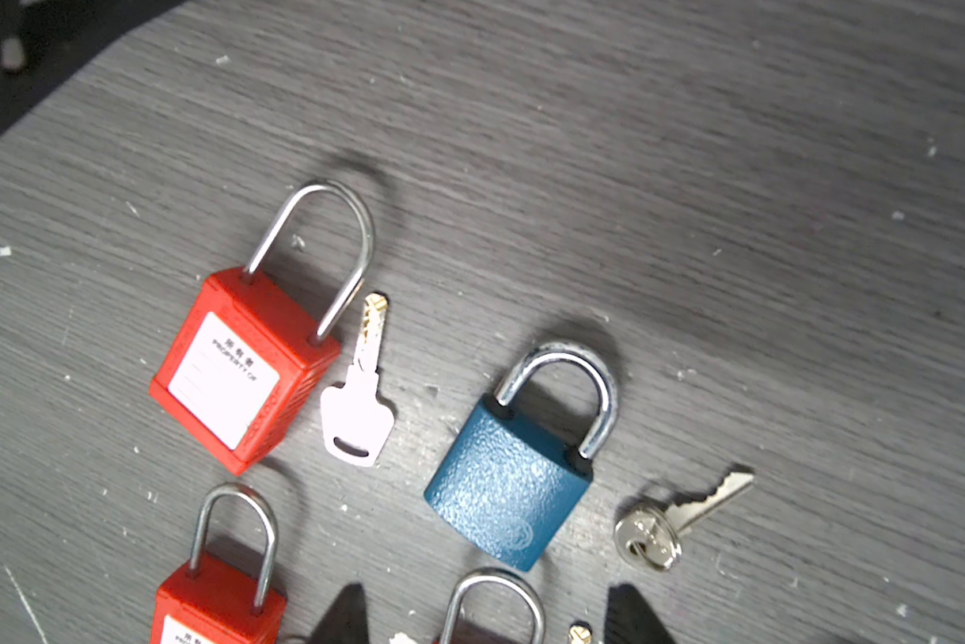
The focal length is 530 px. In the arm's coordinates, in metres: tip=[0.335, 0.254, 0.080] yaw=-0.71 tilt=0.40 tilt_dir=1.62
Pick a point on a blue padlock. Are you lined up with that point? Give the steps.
Blue padlock: at (512, 481)
Spot straight below the gripper: (542, 469)
Error right in the picture: about -0.008 m
Error up in the picture: about -0.004 m
Picture right, in the arm's axes = (cos(yaw), sin(yaw)) = (cos(-0.71), sin(-0.71)) = (0.758, -0.652)
Picture up, in the arm's axes = (-sin(yaw), cos(yaw)) = (0.652, 0.758)
Move = error right * picture right + error up * picture up = -0.008 * (0.758, -0.652) + (-0.004) * (0.652, 0.758) = (-0.009, 0.002) m
Goal = tip + move = (0.335, 0.254) + (-0.009, 0.002) = (0.326, 0.256) m
Distance to move = sqrt((-0.009)^2 + 0.002^2) = 0.009 m
Lined up (within 0.02 m)? 0.009 < 0.02, so yes
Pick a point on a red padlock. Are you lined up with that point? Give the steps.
Red padlock: at (248, 362)
Spot straight below the gripper: (542, 469)
Error right in the picture: about -0.083 m
Error up in the picture: about 0.023 m
Picture right, in the arm's axes = (cos(yaw), sin(yaw)) = (cos(-0.71), sin(-0.71)) = (0.758, -0.652)
Picture up, in the arm's axes = (-sin(yaw), cos(yaw)) = (0.652, 0.758)
Move = error right * picture right + error up * picture up = -0.083 * (0.758, -0.652) + 0.023 * (0.652, 0.758) = (-0.048, 0.072) m
Goal = tip + move = (0.335, 0.254) + (-0.048, 0.072) = (0.287, 0.326) m
Distance to move = sqrt((-0.048)^2 + 0.072^2) = 0.087 m
Lined up (within 0.02 m)? 0.087 >= 0.02, so no
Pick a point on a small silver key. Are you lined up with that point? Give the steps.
Small silver key: at (649, 530)
Spot straight below the gripper: (542, 469)
Error right in the picture: about 0.028 m
Error up in the picture: about -0.019 m
Picture right, in the arm's axes = (cos(yaw), sin(yaw)) = (cos(-0.71), sin(-0.71)) = (0.758, -0.652)
Picture up, in the arm's axes = (-sin(yaw), cos(yaw)) = (0.652, 0.758)
Move = error right * picture right + error up * picture up = 0.028 * (0.758, -0.652) + (-0.019) * (0.652, 0.758) = (0.009, -0.033) m
Goal = tip + move = (0.335, 0.254) + (0.009, -0.033) = (0.344, 0.221) m
Distance to move = sqrt(0.009^2 + (-0.033)^2) = 0.034 m
Lined up (within 0.02 m)? 0.034 >= 0.02, so no
